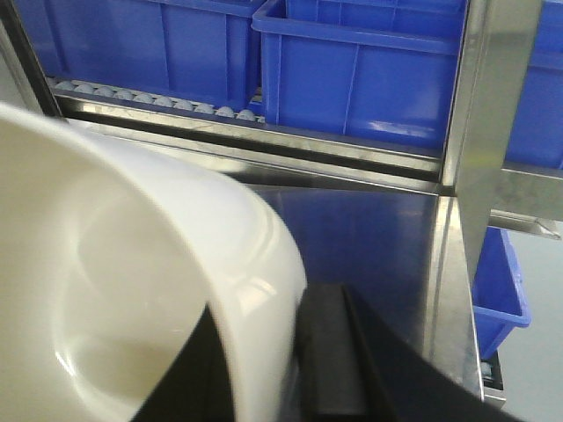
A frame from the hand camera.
What's the camera depth reading for the surface at <419, 373>, in centimetres?
7.6 centimeters
Report the depth value at the surface at <18, 233>. Give it in centimetres.
15.2 centimeters
steel post visible?
Yes
